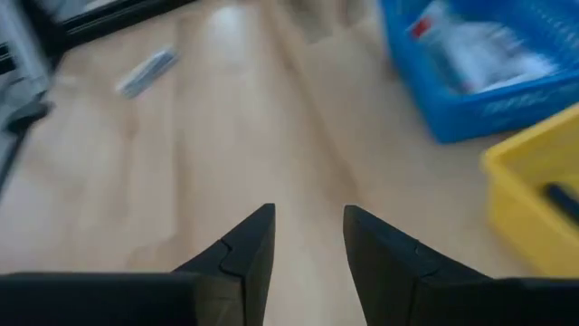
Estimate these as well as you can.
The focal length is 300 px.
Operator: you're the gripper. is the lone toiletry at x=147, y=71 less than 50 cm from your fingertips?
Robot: yes
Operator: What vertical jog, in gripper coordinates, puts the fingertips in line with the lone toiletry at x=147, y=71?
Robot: up: 3.7 cm
